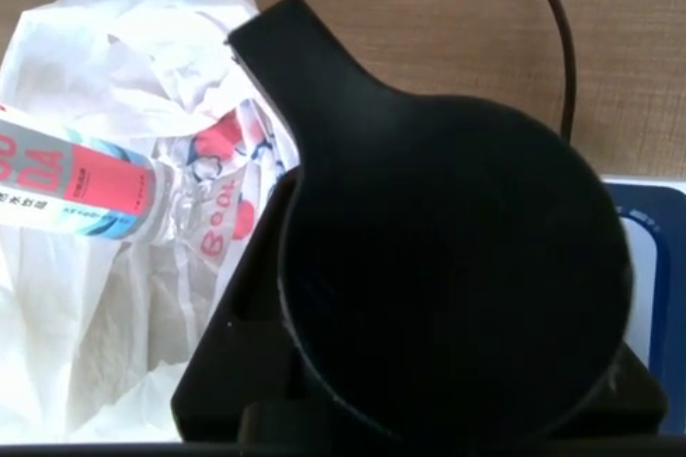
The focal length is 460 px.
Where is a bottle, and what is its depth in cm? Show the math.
Location: (21, 163)
Endpoints: (14, 224), (31, 118)
Apparent size = sqrt((31 - 14)**2 + (224 - 118)**2) = 107 px
Physical size ~ 5.3 cm
Distance = focal length * physical size / apparent size = 460 * 5.3 / 107 = 22.8 cm
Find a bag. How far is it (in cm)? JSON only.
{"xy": [49, 331], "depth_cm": 31.5}
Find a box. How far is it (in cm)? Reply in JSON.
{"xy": [665, 275], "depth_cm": 14.7}
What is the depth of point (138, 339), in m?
0.311
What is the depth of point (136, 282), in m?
0.315
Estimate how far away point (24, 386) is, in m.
0.294
